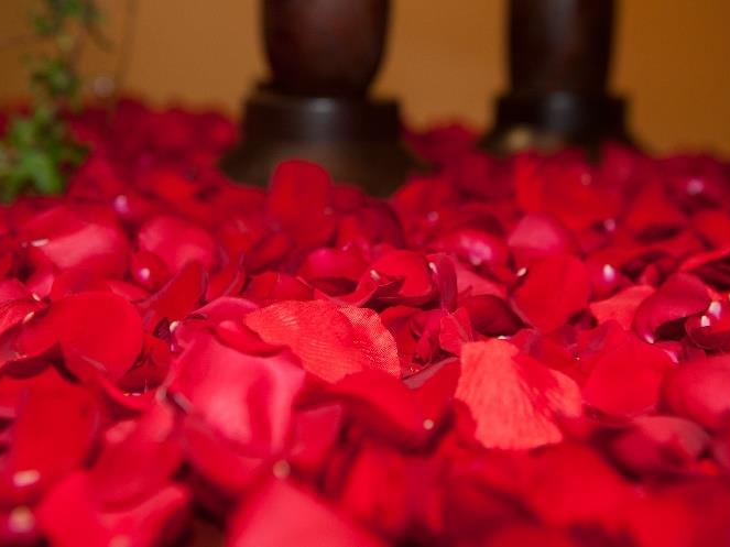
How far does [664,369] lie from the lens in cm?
42

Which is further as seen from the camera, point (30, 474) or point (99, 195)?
point (99, 195)

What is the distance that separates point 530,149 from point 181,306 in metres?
0.59

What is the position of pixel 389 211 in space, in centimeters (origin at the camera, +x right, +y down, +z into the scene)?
(2, -4, 59)

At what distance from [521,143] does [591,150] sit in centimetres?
8

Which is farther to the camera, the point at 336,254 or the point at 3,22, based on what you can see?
the point at 3,22

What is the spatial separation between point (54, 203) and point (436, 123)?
2.80 ft

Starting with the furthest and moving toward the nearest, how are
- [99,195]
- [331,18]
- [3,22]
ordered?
1. [3,22]
2. [331,18]
3. [99,195]

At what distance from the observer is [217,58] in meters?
1.62

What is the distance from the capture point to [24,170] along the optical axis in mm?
771

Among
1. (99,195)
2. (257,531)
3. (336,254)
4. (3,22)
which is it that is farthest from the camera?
(3,22)

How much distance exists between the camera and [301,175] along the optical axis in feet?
2.07

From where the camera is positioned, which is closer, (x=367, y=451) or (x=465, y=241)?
(x=367, y=451)

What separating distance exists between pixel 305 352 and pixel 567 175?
370 mm

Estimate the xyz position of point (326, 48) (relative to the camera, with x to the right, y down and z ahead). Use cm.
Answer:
(-3, -20, 82)

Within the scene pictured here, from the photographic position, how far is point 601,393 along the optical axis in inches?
15.7

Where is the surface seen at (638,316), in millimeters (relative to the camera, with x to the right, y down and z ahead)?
(141, 22, 476)

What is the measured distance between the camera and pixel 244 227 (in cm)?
59

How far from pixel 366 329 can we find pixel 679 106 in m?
1.41

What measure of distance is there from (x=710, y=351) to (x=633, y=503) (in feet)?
0.51

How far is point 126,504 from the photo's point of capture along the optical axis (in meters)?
0.32

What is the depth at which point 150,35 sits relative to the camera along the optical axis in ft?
5.21

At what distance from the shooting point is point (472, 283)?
0.51m
